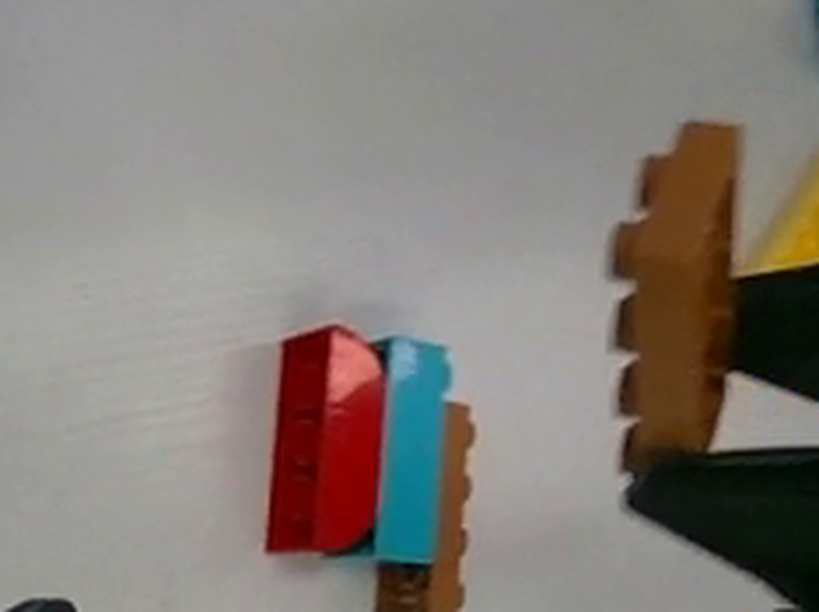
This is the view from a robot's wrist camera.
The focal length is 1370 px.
To make the red lego at pixel x=330, y=368 bump the brown lego at pixel x=670, y=250 by a sideways shove, should the shove go leftward or rightward, as the camera sees it?
rightward
If I put my fingers on the right side of the brown lego at pixel x=670, y=250, from the camera's view, are they between the brown lego at pixel x=670, y=250 and the red lego at pixel x=330, y=368?
no
If you set aside whichever of the brown lego at pixel x=670, y=250 and the red lego at pixel x=330, y=368 is farther from the camera, is the red lego at pixel x=330, y=368 what remains?
no
Relative to the brown lego at pixel x=670, y=250, does the red lego at pixel x=330, y=368 belong to the foreground or the background of the shot?
the background
